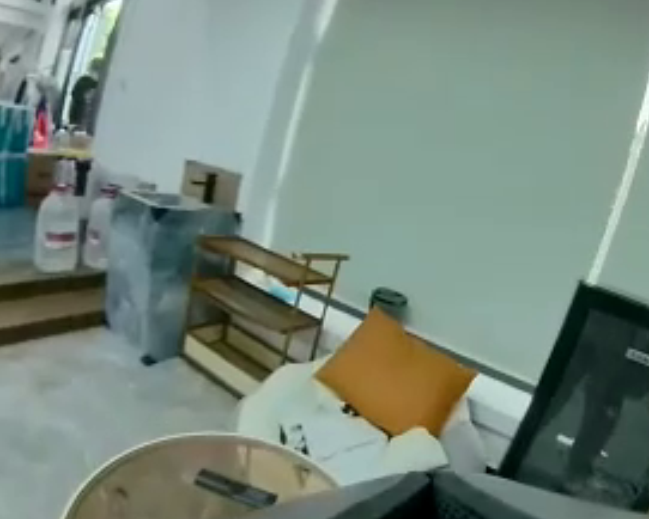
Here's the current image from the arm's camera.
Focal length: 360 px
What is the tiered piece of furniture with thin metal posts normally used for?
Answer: holding or displaying items
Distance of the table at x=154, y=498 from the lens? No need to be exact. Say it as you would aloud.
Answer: seventy-four centimetres
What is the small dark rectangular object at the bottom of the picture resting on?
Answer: the round table
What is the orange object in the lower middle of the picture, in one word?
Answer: cushion
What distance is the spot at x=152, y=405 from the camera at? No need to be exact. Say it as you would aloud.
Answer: one hundred fifty-three centimetres
